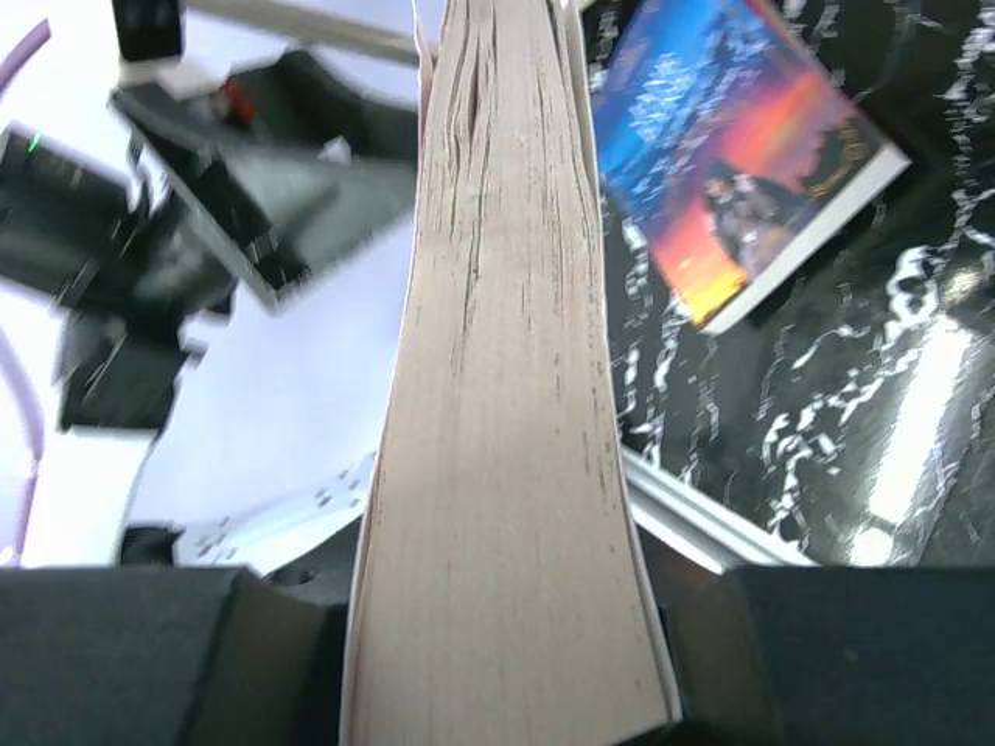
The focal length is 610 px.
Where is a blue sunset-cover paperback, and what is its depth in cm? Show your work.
Location: (731, 139)
Opposite edges: (622, 207), (804, 49)
Size in the image = √((804 - 622)² + (207 - 49)²) = 241 px
Real size ≈ 15.1 cm
Distance from the camera = focal length · real size / size in the image = 610 · 15.1 / 241 = 38.2 cm
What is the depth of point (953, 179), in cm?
31.1
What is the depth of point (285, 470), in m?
0.853
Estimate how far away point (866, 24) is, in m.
0.341
